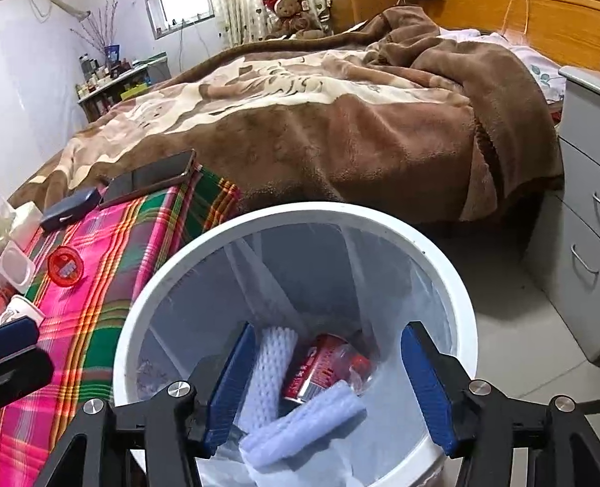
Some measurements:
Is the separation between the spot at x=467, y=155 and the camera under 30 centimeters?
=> no
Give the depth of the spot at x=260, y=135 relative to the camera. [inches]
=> 22.4
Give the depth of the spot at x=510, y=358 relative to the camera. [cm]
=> 54.8
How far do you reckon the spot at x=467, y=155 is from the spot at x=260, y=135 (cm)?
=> 40.4
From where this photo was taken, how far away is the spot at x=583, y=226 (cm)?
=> 44.8
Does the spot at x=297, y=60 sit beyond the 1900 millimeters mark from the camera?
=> no
